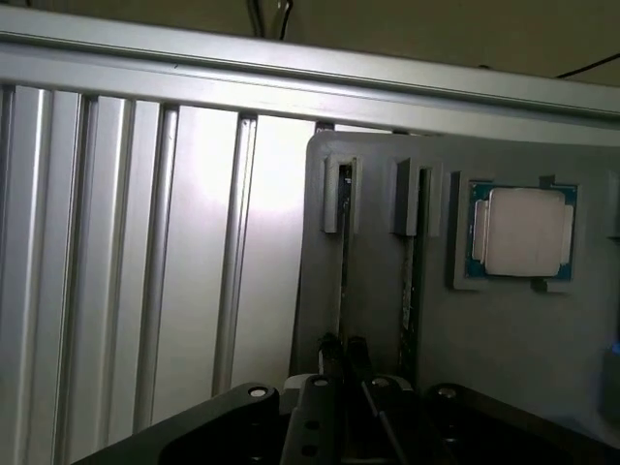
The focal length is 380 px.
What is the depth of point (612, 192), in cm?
19.3
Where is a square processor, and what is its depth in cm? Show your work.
Position in the image: (521, 227)
Endpoints: (469, 229), (573, 233)
Size in pixels = √((573 - 469)² + (233 - 229)²) = 104 px
True size ≈ 5.1 cm
Distance = focal length · true size / size in pixels = 380 · 5.1 / 104 = 18.6 cm
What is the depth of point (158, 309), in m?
0.20
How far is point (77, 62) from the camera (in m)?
0.19
